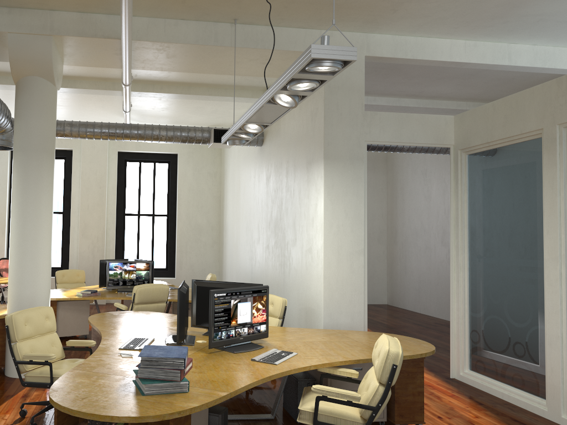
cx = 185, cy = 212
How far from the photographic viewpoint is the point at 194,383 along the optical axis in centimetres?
339

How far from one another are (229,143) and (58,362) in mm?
3038

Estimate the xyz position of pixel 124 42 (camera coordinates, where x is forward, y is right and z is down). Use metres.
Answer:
(5.78, -0.71, -2.00)

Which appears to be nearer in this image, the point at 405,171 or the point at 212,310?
the point at 212,310

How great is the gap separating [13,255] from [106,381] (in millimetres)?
3159

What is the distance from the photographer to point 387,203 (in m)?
13.6

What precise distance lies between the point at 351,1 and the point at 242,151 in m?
5.33

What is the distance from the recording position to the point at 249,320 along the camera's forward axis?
15.0 ft

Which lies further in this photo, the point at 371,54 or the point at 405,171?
the point at 405,171

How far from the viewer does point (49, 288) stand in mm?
6226

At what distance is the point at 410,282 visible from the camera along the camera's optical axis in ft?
40.7

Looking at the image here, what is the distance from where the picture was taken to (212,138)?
8.66 metres

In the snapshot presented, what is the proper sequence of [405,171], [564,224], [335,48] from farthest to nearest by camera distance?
1. [405,171]
2. [564,224]
3. [335,48]

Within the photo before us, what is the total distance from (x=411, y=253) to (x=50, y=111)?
391 inches

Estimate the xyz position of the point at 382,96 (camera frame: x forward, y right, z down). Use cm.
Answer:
(917, 369, -217)

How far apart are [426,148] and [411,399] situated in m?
6.28

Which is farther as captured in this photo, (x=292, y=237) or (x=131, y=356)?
(x=292, y=237)

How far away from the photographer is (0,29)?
583cm

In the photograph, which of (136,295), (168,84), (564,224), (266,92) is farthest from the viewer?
(168,84)

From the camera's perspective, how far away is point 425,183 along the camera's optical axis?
11.9m

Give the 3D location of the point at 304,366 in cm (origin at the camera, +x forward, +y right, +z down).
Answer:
(390, 95, 123)

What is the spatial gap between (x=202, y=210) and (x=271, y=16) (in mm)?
7450

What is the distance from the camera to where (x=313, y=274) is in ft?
21.2
